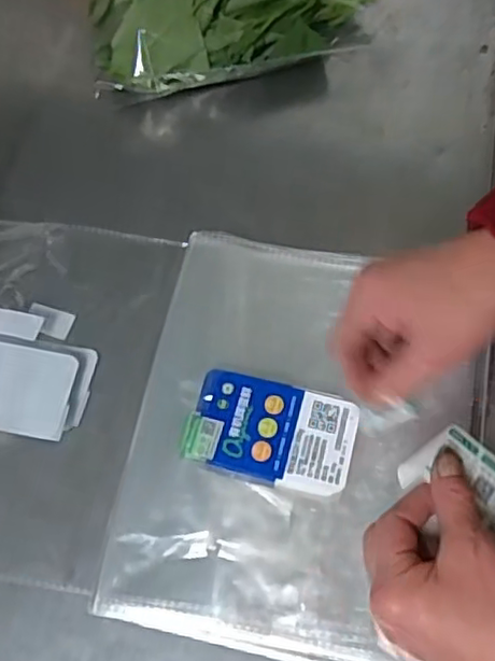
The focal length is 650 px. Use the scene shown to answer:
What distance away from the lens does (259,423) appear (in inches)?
17.26

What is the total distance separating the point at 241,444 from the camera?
1.427 feet

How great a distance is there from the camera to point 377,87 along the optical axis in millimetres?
549

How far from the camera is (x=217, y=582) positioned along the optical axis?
0.418m

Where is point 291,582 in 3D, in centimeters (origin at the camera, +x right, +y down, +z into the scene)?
(3.0, 15.2, 41.7)

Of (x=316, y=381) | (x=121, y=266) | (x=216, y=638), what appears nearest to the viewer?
(x=216, y=638)

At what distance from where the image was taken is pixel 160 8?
0.520m

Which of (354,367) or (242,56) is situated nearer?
(354,367)

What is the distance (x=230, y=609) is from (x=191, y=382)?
0.467ft

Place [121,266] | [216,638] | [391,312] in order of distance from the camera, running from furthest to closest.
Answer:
[121,266] → [216,638] → [391,312]

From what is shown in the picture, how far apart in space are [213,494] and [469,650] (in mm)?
187

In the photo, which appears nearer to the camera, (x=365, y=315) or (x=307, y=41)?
(x=365, y=315)

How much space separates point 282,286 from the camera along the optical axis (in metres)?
0.481

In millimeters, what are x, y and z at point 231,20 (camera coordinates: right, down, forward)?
(-12, -257, 517)

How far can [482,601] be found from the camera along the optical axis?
29.8cm

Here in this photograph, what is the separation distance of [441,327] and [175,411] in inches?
8.10

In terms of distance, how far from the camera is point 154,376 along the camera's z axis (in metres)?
0.460

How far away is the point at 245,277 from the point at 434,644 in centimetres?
27.0

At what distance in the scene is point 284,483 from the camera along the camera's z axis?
1.409 feet

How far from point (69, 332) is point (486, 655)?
1.147 ft

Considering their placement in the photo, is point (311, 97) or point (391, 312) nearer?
point (391, 312)

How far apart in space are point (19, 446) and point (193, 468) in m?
0.126

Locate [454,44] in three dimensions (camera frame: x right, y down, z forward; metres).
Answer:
(0.189, -0.260, 0.547)
